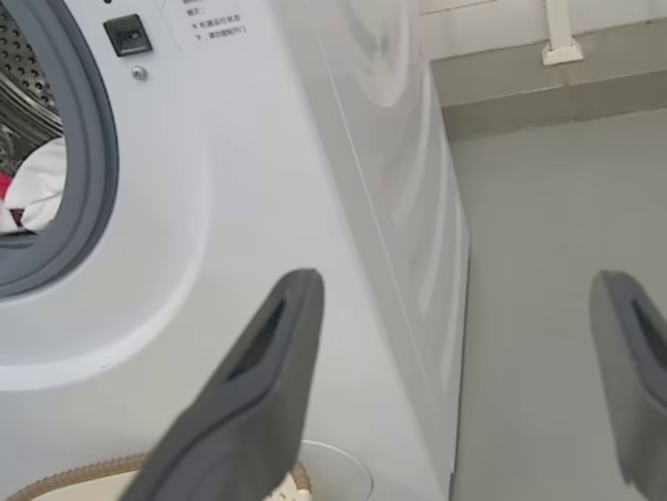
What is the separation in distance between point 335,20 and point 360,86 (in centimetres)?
5.5

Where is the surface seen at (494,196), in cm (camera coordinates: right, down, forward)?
(23.6, -7.9, 97.7)

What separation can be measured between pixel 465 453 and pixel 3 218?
1.490 feet

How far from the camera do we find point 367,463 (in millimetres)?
567

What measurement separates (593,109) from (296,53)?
0.812m

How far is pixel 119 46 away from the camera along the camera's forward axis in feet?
1.324

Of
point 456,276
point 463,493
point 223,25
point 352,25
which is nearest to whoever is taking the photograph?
point 223,25

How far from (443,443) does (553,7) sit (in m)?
0.775

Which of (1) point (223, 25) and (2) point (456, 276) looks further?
(2) point (456, 276)

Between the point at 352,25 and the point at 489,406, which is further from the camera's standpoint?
the point at 489,406

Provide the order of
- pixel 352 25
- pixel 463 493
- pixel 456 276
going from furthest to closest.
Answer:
pixel 456 276, pixel 463 493, pixel 352 25

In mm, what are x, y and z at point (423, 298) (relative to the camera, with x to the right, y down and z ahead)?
(80, 42, 599)

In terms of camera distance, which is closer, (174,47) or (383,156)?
(174,47)

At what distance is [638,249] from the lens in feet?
2.587

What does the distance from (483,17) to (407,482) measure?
0.863 m

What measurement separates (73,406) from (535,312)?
0.474 m

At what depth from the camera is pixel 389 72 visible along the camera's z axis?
0.566 meters

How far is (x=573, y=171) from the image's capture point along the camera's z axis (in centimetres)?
96.4

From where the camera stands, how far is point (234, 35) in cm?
36.7

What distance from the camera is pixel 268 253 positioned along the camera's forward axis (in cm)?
45.2

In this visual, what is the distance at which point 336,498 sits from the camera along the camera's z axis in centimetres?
60.4

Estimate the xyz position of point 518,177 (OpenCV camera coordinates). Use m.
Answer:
(0.280, -0.110, 0.997)

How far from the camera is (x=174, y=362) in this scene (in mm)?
534
